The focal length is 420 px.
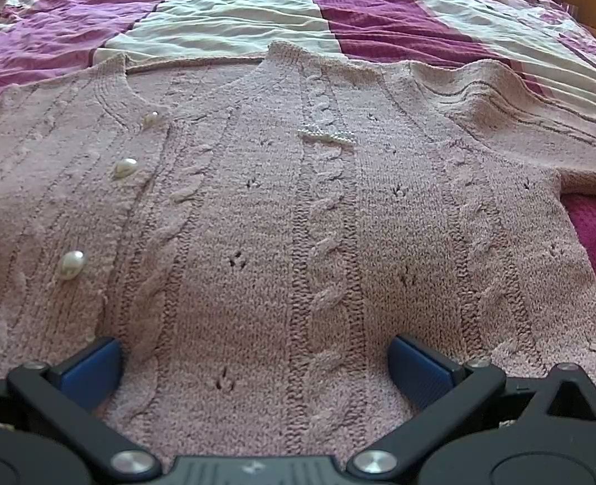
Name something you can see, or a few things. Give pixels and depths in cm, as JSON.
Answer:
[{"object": "small beaded ornament", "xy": [327, 136], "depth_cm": 24.0}]

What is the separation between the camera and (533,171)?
19.6 cm

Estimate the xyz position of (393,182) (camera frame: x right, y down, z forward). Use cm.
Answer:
(4.8, -3.0, 20.2)

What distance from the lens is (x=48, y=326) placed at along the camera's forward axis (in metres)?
0.138

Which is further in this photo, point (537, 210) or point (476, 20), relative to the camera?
point (476, 20)

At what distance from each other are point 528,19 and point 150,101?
0.741 meters

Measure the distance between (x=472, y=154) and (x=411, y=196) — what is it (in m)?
0.066

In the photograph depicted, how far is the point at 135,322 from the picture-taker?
0.463 feet

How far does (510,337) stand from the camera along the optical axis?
5.21 inches

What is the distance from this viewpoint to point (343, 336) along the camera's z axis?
0.141 meters

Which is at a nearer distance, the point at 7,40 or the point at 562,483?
the point at 562,483

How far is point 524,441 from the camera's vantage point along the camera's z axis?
0.187 ft

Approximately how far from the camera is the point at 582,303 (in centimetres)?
13.2

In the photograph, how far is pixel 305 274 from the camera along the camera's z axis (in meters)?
0.157

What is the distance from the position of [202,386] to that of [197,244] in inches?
2.35

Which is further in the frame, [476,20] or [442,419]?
[476,20]

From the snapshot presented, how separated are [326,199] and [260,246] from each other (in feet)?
0.137

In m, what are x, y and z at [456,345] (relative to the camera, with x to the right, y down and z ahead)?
(0.056, 0.036, 0.136)
